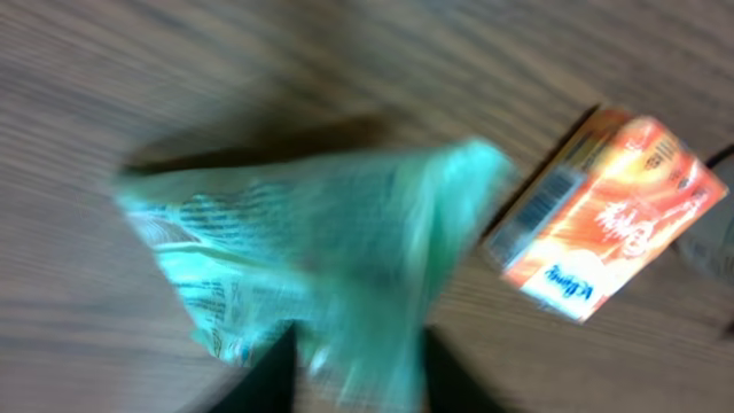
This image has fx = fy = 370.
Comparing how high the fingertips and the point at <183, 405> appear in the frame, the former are higher.
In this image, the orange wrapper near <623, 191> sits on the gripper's right.
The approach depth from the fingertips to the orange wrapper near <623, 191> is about 50 millimeters.
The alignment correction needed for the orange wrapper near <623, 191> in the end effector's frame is 92 millimeters right and 21 millimeters up.
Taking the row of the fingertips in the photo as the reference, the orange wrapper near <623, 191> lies above it.
